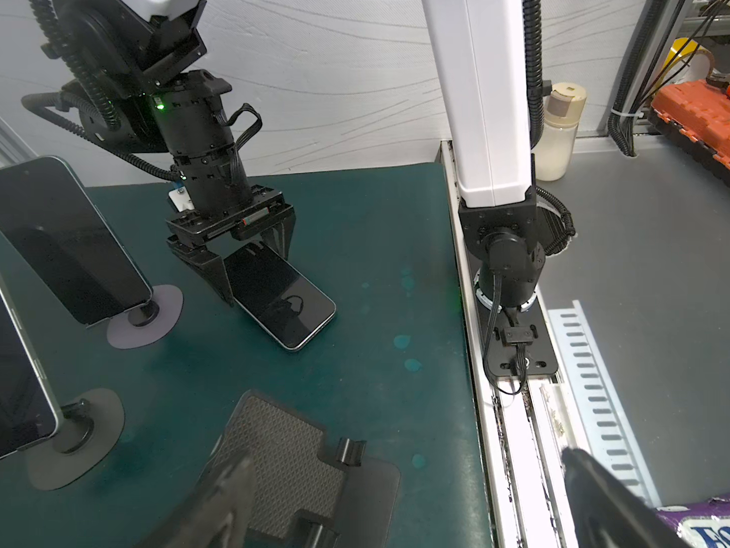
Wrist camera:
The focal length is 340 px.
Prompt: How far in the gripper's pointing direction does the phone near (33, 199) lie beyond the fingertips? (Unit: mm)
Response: Roughly 230 mm.

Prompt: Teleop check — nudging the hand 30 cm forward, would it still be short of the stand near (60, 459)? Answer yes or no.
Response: no

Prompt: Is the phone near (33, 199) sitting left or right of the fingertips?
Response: That's left.

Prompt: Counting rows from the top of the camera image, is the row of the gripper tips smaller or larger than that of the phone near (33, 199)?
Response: The row number is larger for the gripper tips.

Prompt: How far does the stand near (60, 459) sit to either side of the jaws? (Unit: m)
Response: 0.324 m to the left, roughly.

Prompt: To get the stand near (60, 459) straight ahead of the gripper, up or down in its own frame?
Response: The gripper should go down.

